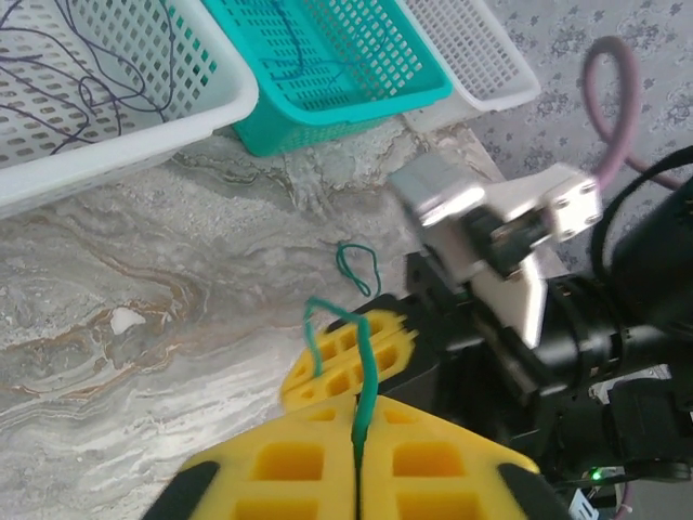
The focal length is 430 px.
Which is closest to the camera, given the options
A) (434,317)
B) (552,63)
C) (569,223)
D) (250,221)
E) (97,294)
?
(569,223)

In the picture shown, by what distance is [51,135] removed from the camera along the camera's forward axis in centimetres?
31.3

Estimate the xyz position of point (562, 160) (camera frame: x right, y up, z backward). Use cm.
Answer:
(33.8, 16.0, -67.8)

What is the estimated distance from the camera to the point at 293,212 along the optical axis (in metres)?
0.417

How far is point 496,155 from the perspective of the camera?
2.444ft

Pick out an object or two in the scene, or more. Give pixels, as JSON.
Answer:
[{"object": "green cable", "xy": [369, 379]}]

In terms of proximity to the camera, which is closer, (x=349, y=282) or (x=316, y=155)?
(x=349, y=282)

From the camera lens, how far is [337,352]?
0.193 metres

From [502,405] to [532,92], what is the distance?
573 millimetres

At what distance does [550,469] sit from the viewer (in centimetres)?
44.5

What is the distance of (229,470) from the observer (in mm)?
62

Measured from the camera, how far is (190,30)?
0.311m

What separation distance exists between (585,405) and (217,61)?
1.624 ft

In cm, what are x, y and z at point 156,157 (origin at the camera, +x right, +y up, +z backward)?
(-14.5, 7.7, -31.4)

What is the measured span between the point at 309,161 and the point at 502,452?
41.9 centimetres

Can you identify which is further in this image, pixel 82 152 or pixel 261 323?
pixel 261 323

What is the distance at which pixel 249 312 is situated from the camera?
0.350 metres

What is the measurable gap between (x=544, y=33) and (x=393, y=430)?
2.378ft
